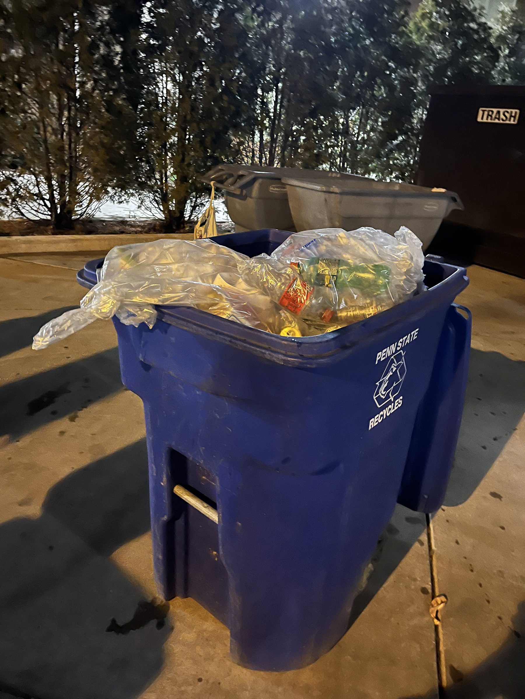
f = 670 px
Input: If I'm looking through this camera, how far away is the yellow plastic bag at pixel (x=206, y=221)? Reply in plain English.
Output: The depth of the yellow plastic bag at pixel (x=206, y=221) is 3.77 meters.
